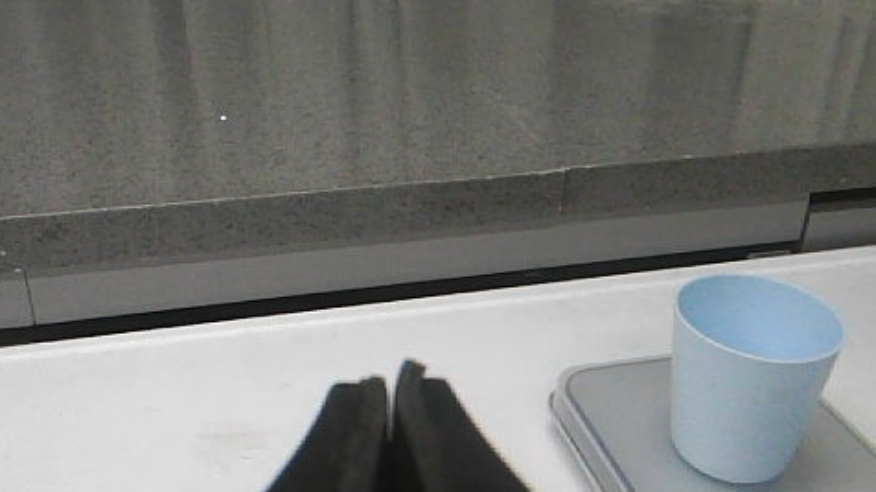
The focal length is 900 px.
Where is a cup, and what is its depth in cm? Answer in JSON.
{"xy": [757, 339], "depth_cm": 45.5}
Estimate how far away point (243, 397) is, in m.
0.566
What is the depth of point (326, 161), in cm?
65.6
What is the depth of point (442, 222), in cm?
64.0
